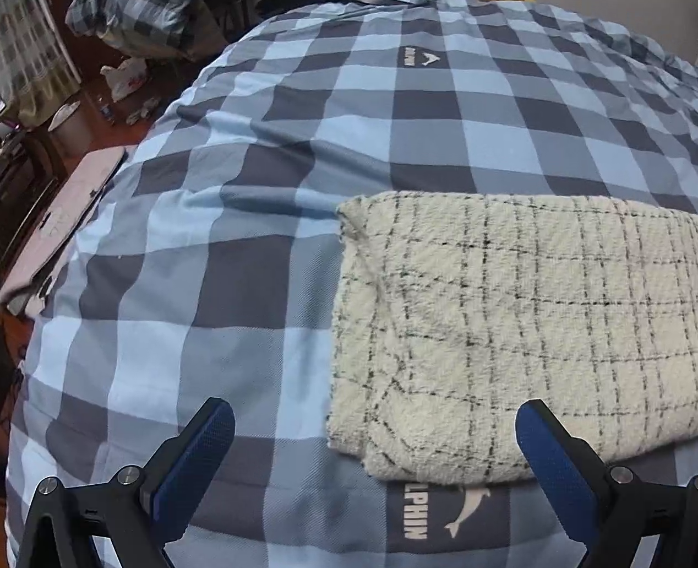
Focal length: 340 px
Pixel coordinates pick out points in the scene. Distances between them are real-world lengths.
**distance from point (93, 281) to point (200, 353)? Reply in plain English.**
Around 6.7 in.

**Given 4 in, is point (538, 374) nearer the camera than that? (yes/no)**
No.

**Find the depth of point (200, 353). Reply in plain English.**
I'd say 9.2 in.

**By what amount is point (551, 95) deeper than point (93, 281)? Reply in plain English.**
It's 3.3 in deeper.

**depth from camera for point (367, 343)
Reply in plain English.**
Depth: 8.4 in.

